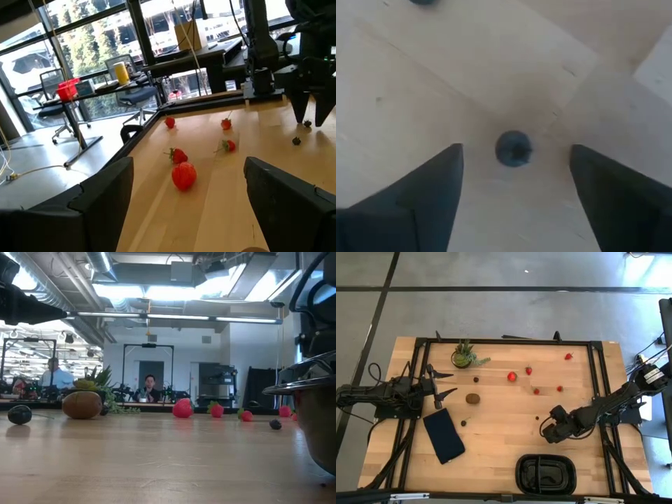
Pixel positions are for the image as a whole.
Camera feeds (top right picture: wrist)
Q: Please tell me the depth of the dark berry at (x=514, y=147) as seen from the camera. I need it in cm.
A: Depth: 10.9 cm.
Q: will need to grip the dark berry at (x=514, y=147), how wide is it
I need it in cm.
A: Somewhere near 1.5 cm.
